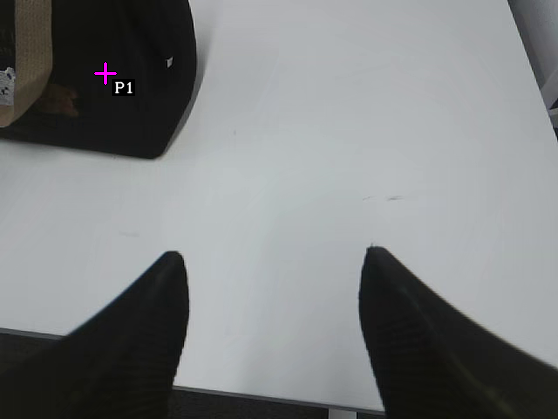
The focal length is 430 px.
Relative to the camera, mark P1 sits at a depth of 35.6 cm.
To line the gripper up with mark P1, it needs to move 13.6 cm to the left.
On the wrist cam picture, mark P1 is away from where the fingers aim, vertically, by 1.6 cm up.
